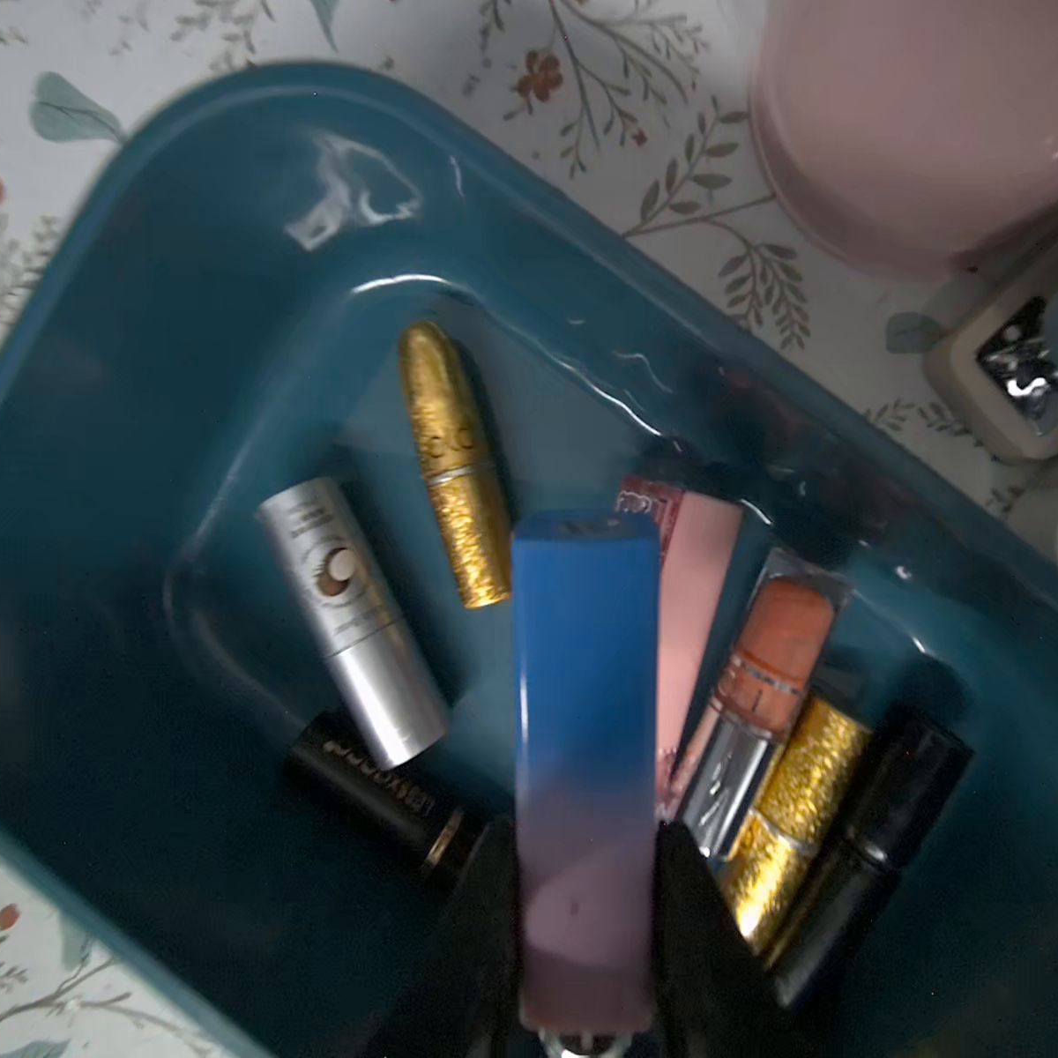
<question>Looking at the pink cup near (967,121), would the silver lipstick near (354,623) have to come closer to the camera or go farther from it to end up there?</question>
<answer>closer</answer>
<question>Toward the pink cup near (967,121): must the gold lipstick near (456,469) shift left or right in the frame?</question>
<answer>right</answer>
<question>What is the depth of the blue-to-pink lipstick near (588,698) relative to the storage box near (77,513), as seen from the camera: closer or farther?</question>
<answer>closer</answer>
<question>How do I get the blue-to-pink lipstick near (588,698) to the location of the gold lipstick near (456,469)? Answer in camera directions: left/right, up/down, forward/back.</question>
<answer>0.036 m to the left; 0.034 m up; 0.079 m forward</answer>
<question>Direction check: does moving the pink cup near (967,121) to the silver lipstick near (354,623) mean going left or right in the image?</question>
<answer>left</answer>
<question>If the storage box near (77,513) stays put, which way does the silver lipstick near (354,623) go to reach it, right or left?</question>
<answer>left</answer>
